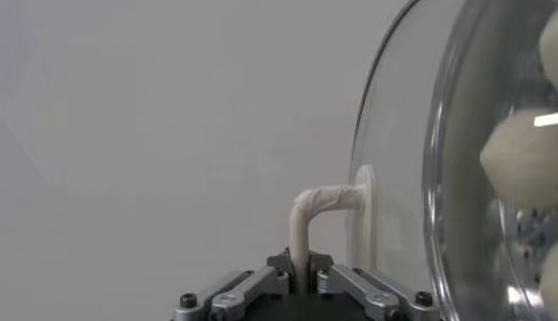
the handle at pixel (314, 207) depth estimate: 7.9 in
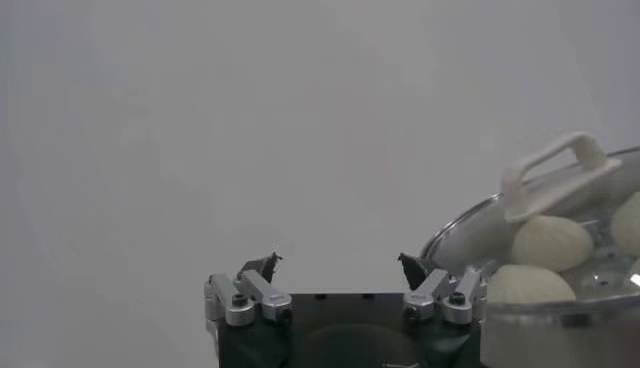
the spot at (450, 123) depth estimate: 23.1 in
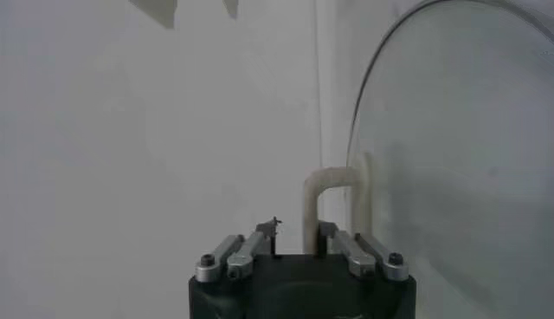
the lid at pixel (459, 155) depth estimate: 5.6 in
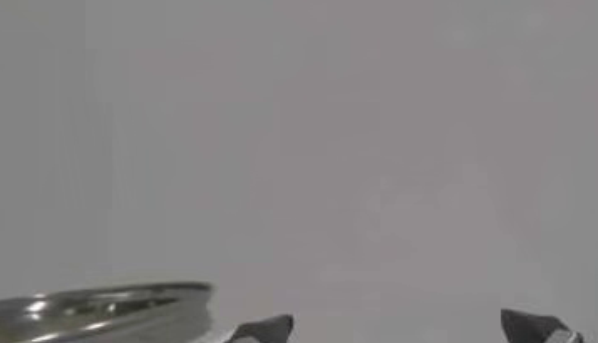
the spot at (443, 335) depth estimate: 22.7 in
